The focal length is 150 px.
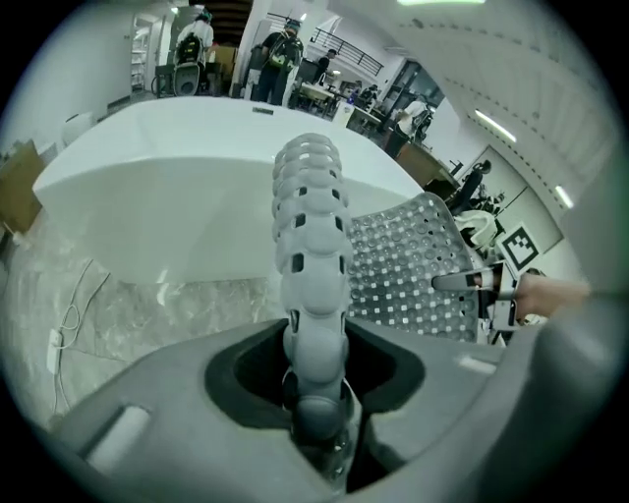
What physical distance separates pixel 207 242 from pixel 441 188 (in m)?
2.404

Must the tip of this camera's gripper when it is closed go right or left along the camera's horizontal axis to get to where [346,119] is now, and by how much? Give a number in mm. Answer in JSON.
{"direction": "right", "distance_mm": 191}

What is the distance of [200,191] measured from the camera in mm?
274

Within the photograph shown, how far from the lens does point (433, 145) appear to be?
385.9 cm

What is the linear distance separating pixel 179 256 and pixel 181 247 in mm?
60

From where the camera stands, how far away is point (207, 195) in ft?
0.955

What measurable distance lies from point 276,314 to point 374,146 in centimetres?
110.8

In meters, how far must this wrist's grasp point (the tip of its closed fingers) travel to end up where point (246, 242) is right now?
0.414

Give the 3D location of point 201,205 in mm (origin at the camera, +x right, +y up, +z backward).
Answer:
(-270, 103, -304)

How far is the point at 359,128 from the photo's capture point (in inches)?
114.38

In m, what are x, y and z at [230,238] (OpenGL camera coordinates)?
(-0.252, 0.031, -0.417)

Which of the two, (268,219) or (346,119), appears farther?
(346,119)

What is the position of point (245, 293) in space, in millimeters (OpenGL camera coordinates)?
(-298, -195, -599)

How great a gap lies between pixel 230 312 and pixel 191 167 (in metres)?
0.538

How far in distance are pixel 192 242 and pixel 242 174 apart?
27.5cm

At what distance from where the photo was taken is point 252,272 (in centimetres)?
60.4

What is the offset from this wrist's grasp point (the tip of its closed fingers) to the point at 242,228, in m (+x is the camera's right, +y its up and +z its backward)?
(-0.213, 0.111, -0.292)

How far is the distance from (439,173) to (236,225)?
170.1cm

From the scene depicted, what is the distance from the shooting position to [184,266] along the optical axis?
0.450 metres

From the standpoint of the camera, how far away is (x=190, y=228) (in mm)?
339

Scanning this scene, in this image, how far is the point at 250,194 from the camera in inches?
12.78

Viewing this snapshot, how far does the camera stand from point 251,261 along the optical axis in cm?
54.3
